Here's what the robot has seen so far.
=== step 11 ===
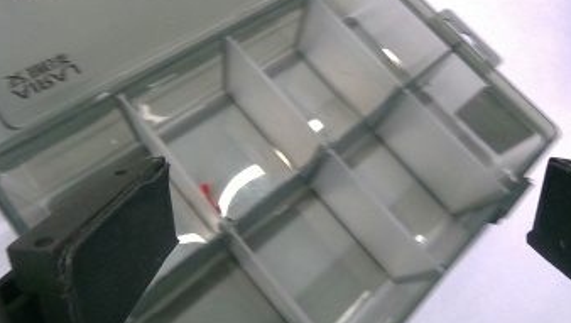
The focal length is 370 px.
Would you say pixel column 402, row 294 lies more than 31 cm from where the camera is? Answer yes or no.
No.
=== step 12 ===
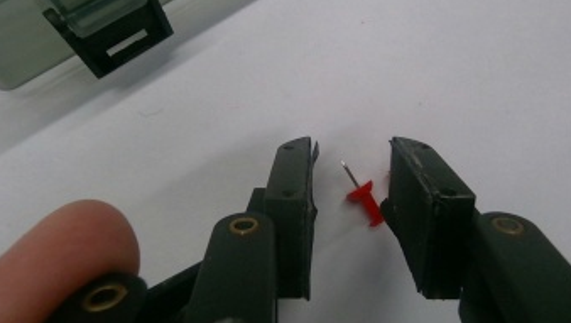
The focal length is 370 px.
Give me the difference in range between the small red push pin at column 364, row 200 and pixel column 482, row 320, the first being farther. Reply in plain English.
5.2 cm, approximately.
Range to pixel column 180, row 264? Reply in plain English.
It's 10.7 cm away.
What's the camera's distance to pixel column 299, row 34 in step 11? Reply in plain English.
The camera is 19.4 cm from pixel column 299, row 34 in step 11.
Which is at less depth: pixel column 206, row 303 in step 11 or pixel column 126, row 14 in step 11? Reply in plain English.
Pixel column 206, row 303 in step 11, I think.
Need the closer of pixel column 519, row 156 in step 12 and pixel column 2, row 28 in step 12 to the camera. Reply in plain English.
Pixel column 2, row 28 in step 12 is in front.
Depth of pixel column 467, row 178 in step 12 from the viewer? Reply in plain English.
It's about 12.1 cm away.
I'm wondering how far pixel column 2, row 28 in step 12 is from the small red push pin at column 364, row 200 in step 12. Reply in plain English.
10.4 cm or so.
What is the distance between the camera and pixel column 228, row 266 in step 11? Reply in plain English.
I'd estimate 15.9 cm.
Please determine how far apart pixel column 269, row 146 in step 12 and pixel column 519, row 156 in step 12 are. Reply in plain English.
8.9 cm
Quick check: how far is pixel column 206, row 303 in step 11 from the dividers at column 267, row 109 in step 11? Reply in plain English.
~8.6 cm
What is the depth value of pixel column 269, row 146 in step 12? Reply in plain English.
Estimated at 11.8 cm.
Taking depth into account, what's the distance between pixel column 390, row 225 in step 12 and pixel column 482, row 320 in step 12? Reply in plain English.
Roughly 5.1 cm in a straight line.
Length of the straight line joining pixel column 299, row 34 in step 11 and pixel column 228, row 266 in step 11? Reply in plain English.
Roughly 12.2 cm.
